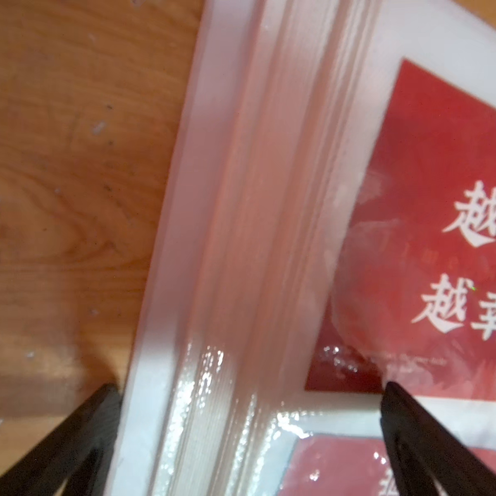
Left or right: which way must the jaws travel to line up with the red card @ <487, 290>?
right
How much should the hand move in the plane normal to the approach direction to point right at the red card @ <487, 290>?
0.089 m to the right and 0.027 m up
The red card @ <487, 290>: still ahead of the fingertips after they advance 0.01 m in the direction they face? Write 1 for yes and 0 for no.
1
